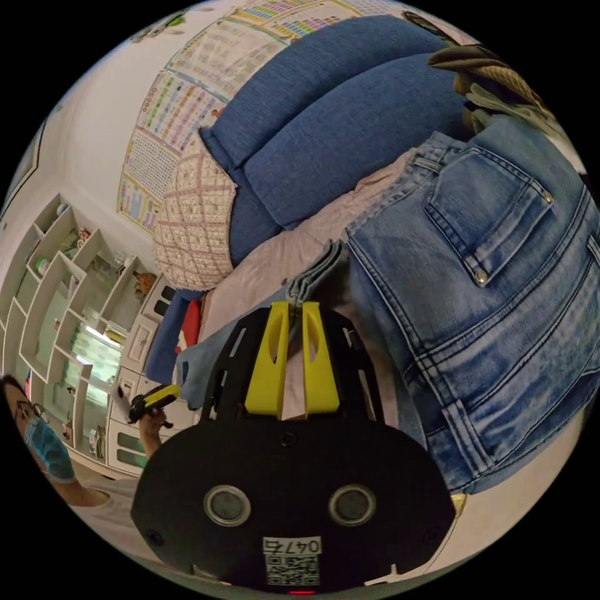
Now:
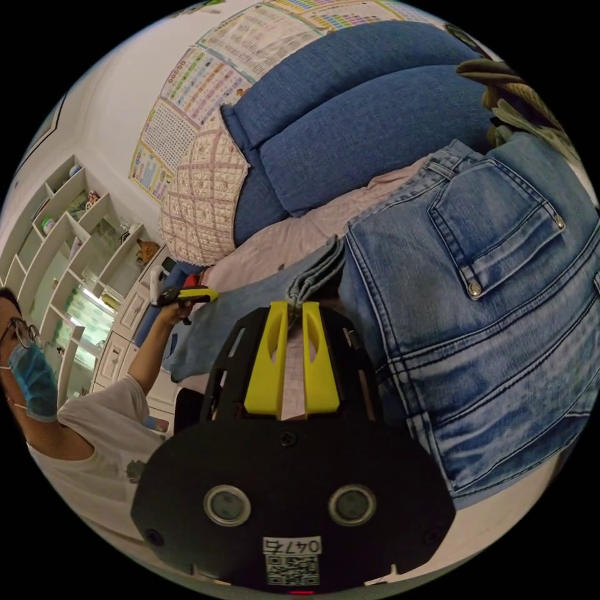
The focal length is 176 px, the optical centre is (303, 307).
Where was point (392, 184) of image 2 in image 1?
[379, 184]
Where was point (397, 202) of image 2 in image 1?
[391, 203]
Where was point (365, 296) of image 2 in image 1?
[380, 300]
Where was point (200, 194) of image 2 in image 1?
[191, 220]
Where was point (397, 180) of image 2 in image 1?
[384, 179]
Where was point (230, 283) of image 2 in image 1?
[234, 304]
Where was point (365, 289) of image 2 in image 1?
[379, 294]
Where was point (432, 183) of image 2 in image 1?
[421, 178]
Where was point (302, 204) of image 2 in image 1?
[294, 216]
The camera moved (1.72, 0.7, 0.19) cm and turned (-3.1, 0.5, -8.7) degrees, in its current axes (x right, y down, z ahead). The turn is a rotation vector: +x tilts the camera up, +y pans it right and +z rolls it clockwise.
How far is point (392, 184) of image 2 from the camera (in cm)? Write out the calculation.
In image 1: (379, 184)
Lens distortion: too large to triangulate
Depth ≈ 38.1 cm
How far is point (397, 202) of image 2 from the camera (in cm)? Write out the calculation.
In image 1: (391, 203)
Lens distortion: too large to triangulate
Depth ≈ 22.2 cm
